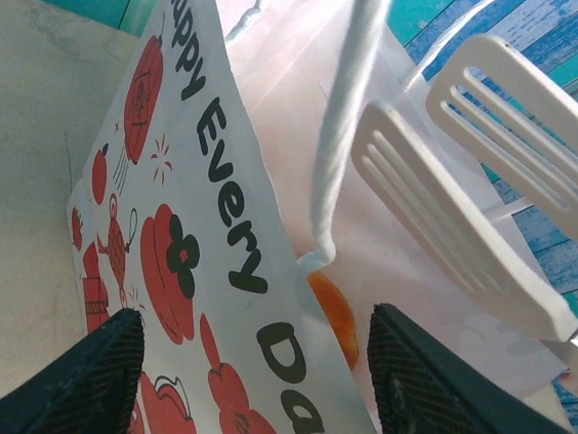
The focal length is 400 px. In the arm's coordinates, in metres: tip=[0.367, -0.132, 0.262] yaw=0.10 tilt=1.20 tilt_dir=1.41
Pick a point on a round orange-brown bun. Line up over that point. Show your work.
Round orange-brown bun: pixel (339, 315)
Where the gripper would land: (51, 430)
Error right in the image ~ 0.098 m
Error up in the image ~ 0.042 m
Image right, in the arm's axes = (cos(yaw), sin(yaw)) = (cos(0.10), sin(0.10)) = (0.995, 0.100)
Image up, in the arm's axes = (-sin(yaw), cos(yaw)) = (-0.100, 0.995)
Move = error right * image right + error up * image up = 0.098 * (0.995, 0.100) + 0.042 * (-0.100, 0.995) = (0.093, 0.052) m
Target = tip + move = (0.367, -0.132) + (0.093, 0.052) = (0.460, -0.080) m
Distance to move = sqrt(0.093**2 + 0.052**2) = 0.107 m
Lined up before the move (within 0.02 m)? 0.107 >= 0.02, so no
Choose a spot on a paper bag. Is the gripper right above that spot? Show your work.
Paper bag: pixel (173, 213)
Where the gripper would land: (51, 430)
Error right in the image ~ -0.007 m (measured parallel to the ground, though from here the point appears right of the landing spot)
Error up in the image ~ 0.056 m
Image right, in the arm's axes = (cos(yaw), sin(yaw)) = (cos(0.10), sin(0.10)) = (0.995, 0.100)
Image up, in the arm's axes = (-sin(yaw), cos(yaw)) = (-0.100, 0.995)
Move = error right * image right + error up * image up = -0.007 * (0.995, 0.100) + 0.056 * (-0.100, 0.995) = (-0.013, 0.055) m
Target = tip + move = (0.367, -0.132) + (-0.013, 0.055) = (0.354, -0.077) m
Distance to move = sqrt((-0.013)**2 + 0.055**2) = 0.057 m
Lined up (within 0.02 m)? 0.057 >= 0.02, so no
